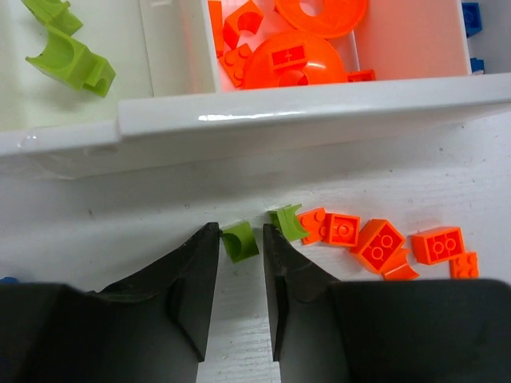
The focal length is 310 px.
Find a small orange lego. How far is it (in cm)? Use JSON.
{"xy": [464, 266], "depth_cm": 17.9}
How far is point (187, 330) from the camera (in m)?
0.08
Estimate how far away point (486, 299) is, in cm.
3.3
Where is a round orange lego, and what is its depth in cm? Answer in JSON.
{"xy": [295, 57], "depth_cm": 13.1}
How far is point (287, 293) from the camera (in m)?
0.07
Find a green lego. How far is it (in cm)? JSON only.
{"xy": [66, 60], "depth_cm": 11.8}
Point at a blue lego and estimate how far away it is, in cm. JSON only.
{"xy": [473, 15], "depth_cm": 17.5}
